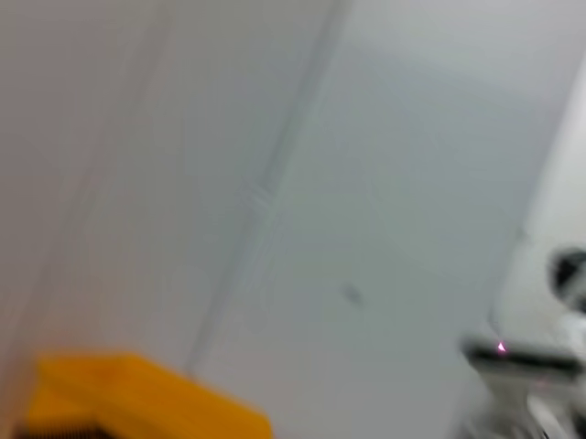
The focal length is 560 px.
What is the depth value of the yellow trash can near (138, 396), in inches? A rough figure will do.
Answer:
Looks like 24 in.
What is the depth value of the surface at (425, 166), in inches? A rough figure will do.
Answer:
Looks like 34 in.
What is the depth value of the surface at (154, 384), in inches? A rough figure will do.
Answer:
Looks like 24 in.
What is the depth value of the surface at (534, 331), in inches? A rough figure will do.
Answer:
Looks like 91 in.
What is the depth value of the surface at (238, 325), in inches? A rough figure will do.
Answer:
Looks like 35 in.
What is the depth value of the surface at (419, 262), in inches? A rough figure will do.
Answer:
Looks like 34 in.
